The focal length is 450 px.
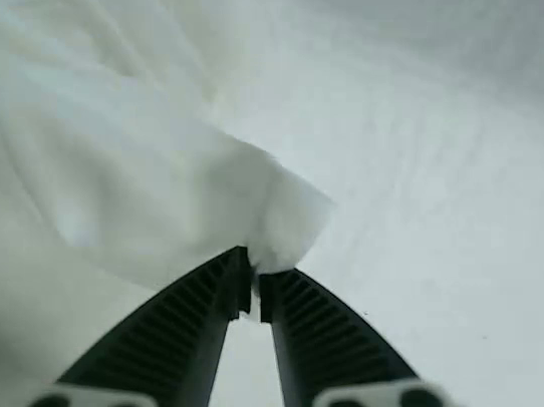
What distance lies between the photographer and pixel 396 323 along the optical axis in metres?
0.20

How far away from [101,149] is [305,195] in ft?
0.25

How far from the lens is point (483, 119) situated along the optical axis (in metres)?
0.17

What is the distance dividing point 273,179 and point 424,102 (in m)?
0.06

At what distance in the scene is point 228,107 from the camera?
16.5 centimetres

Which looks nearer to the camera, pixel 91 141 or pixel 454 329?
pixel 91 141

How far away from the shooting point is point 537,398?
21.3 cm

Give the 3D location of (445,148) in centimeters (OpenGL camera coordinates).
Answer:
(6.6, 2.1, -17.1)

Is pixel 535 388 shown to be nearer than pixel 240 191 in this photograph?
No

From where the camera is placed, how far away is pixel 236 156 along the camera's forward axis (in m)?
0.16

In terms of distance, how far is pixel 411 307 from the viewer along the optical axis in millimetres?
195

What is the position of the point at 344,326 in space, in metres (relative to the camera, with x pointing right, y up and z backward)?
(0.016, -0.027, -0.101)

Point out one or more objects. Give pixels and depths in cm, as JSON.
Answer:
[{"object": "shirt", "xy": [146, 188], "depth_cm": 16.6}]

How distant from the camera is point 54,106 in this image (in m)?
0.16

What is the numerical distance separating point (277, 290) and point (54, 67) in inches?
4.26

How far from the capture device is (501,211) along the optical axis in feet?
0.59

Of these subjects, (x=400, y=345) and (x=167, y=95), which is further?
(x=400, y=345)

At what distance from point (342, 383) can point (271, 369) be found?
0.420ft
